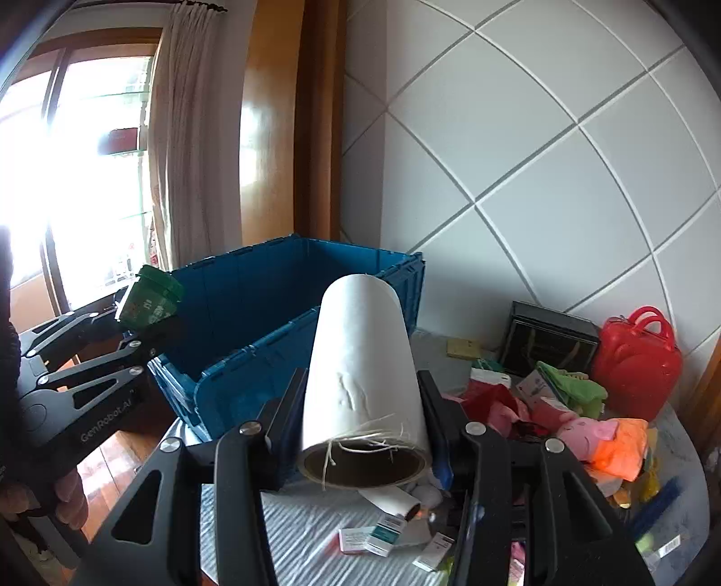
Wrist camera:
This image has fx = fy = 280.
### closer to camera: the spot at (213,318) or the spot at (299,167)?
The spot at (213,318)

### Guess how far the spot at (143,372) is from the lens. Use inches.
3.7 in

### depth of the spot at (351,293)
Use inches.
5.1 in

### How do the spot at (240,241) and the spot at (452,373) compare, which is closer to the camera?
The spot at (452,373)

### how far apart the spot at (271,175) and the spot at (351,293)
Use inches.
35.9 in

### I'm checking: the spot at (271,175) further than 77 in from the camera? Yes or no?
No

